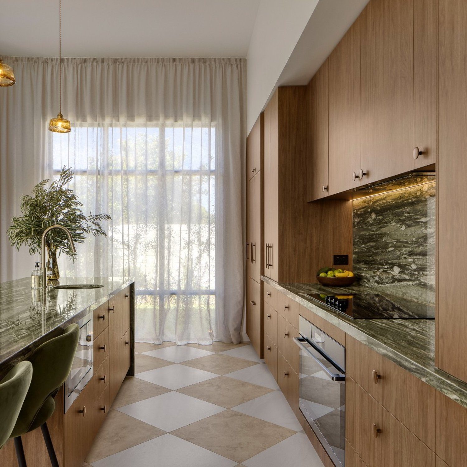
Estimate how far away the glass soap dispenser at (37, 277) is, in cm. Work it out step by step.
Edges: (36, 262), (36, 288)
True size ≈ 17.9 cm
Apparent size = 288 − 262 = 26 px
Focal length ≈ 390 px
Depth = focal length × true size ÷ apparent size = 390 × 17.9 ÷ 26 = 268.5 cm
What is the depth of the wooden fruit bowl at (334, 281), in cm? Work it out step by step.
Edges: (316, 279), (356, 279)
True size ≈ 27.9 cm
Apparent size = 356 − 316 = 40 px
Depth = focal length × true size ÷ apparent size = 390 × 27.9 ÷ 40 = 272.0 cm
